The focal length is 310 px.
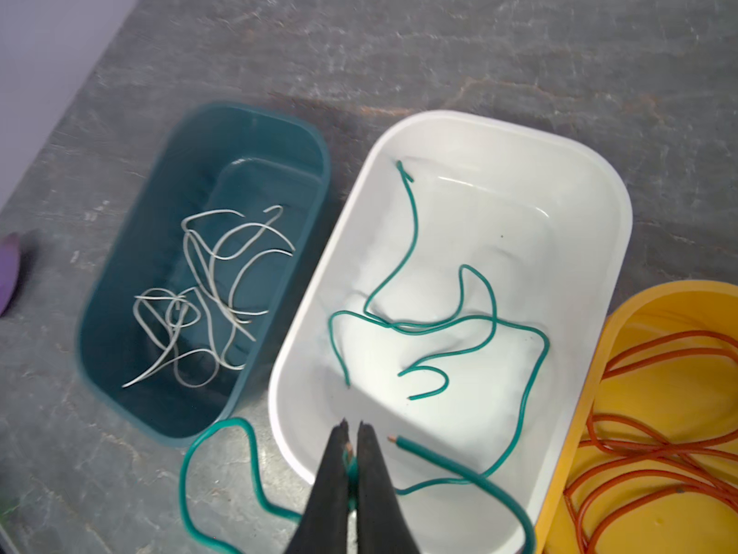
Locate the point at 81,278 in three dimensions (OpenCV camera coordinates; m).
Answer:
(-0.329, 0.001, 0.336)

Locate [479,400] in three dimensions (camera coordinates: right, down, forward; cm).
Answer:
(8.0, 8.4, 23.6)

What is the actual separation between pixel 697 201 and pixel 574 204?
0.346 feet

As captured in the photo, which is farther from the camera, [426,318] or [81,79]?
[81,79]

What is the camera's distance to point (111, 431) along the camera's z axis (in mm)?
291

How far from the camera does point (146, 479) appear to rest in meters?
0.276

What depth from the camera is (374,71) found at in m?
0.315

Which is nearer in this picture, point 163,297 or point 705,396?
point 705,396

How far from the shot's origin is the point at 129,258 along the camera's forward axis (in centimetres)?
26.2

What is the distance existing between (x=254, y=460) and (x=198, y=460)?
6.1 cm

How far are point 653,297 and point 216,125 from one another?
33.9 cm

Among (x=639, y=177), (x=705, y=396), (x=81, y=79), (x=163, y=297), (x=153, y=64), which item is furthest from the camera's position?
(x=81, y=79)

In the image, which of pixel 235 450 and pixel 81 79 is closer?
pixel 235 450

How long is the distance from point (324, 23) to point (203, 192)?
225 millimetres

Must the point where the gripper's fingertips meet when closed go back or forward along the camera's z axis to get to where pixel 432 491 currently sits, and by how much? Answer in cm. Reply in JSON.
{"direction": "forward", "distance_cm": 11.8}

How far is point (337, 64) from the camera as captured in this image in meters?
0.325

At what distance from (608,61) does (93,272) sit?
0.547 metres

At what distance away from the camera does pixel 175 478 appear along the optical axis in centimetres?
27.1

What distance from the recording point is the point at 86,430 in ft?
0.974

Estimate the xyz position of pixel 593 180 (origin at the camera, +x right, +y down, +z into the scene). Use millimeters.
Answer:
(136, -55, 195)

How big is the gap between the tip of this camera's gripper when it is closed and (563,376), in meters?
0.143

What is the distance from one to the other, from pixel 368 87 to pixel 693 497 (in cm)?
38.0

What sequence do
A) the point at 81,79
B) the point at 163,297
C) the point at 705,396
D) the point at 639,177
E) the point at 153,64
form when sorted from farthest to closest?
the point at 81,79 > the point at 153,64 > the point at 163,297 > the point at 639,177 > the point at 705,396

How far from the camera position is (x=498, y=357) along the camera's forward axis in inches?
9.42

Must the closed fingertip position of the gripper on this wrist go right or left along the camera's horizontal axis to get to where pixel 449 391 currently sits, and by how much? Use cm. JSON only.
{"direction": "right", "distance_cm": 6.7}

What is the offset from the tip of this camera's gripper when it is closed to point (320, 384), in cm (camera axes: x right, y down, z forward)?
(-3.2, 3.3, 15.6)

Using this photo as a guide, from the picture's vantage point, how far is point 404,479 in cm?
22.4
